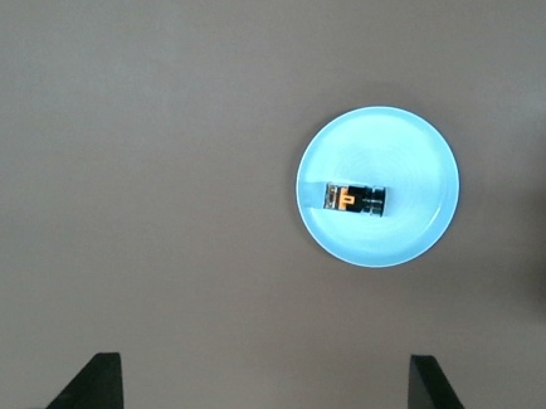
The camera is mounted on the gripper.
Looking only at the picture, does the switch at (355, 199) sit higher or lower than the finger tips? higher
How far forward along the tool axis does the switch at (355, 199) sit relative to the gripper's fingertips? 381 mm
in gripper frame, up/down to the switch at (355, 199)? 27 mm up
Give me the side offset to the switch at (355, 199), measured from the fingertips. 76 mm to the right
